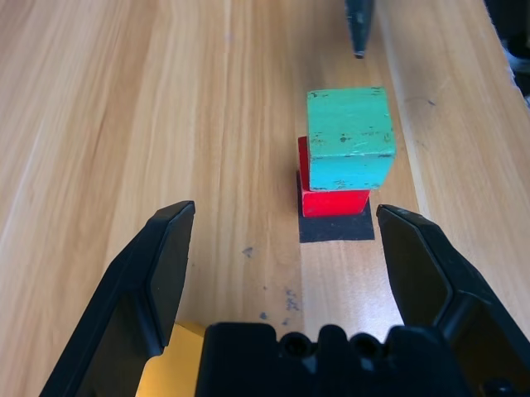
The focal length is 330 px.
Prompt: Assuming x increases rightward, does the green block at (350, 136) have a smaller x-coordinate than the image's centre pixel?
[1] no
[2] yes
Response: 1

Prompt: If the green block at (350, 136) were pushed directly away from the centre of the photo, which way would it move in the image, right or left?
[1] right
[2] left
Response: 1

